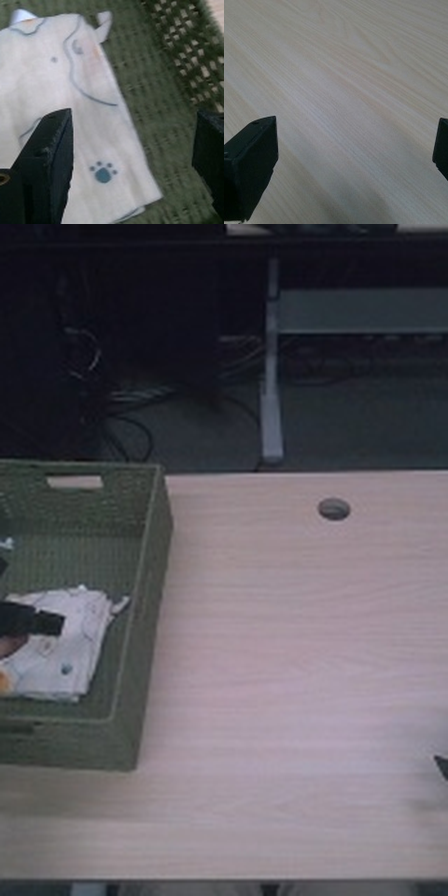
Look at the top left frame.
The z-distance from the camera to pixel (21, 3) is 22.7 cm.
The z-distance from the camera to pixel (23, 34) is 19.4 cm.
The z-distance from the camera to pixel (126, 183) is 19.1 cm.
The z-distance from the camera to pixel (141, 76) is 23.4 cm.
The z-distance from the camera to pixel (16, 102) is 18.7 cm.
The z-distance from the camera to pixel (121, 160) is 19.5 cm.
